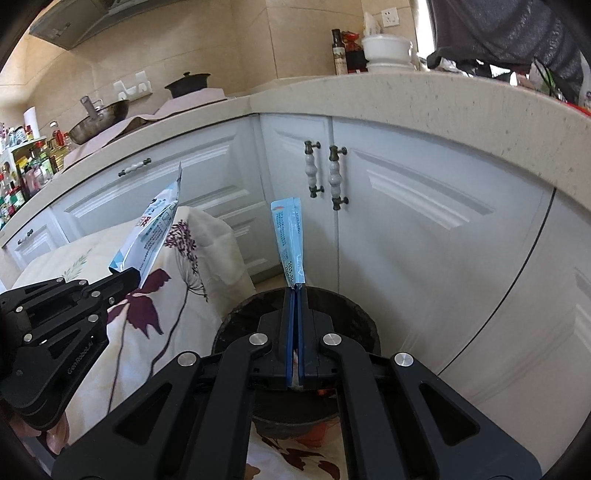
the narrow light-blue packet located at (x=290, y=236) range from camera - 142 mm
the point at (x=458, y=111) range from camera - 129 mm
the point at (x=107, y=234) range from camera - 367 mm
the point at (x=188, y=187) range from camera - 663 mm
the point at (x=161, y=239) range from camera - 177 mm
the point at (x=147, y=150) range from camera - 536 mm
